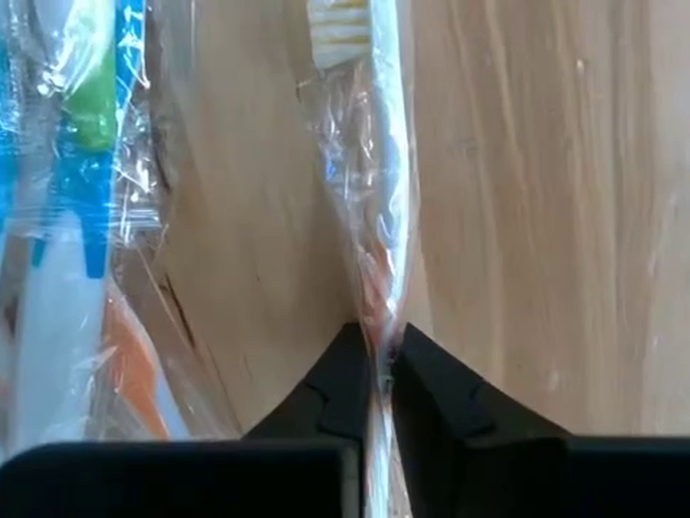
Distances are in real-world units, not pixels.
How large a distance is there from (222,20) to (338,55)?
2.3 cm

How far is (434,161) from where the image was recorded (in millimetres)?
100

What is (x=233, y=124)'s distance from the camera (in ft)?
0.309

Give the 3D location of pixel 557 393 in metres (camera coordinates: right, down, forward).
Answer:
(0.054, 0.034, 0.119)

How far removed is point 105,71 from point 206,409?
77mm

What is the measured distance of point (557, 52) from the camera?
95 mm

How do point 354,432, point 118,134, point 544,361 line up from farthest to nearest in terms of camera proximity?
point 544,361 → point 118,134 → point 354,432

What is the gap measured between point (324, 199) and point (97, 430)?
2.84 inches

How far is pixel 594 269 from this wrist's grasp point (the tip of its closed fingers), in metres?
0.052

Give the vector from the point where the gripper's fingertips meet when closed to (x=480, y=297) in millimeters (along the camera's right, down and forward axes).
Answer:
(23, -9, 0)

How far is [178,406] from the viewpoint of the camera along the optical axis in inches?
4.30

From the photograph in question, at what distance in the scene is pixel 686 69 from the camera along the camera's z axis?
9.8 centimetres

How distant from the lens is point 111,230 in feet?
0.309

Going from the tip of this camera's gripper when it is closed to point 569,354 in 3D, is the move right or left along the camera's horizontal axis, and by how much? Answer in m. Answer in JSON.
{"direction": "right", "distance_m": 0.047}

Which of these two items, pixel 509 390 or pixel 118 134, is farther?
pixel 509 390

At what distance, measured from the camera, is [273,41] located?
90mm

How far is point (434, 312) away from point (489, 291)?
14mm

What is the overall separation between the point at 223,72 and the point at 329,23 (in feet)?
0.075

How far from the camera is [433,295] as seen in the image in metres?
0.109

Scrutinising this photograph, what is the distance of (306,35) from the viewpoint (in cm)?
9.0

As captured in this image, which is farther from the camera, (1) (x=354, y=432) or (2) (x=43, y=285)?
(2) (x=43, y=285)

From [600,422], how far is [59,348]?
0.434 feet

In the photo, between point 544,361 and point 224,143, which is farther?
point 544,361

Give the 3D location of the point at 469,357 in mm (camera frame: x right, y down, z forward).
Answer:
(30, 24, 114)

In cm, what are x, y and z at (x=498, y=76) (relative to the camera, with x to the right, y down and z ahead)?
(3.1, -3.7, 9.5)

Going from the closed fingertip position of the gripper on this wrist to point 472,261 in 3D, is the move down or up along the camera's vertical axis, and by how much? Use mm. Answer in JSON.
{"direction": "up", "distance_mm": 18}

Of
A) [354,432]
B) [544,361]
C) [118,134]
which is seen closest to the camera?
[354,432]
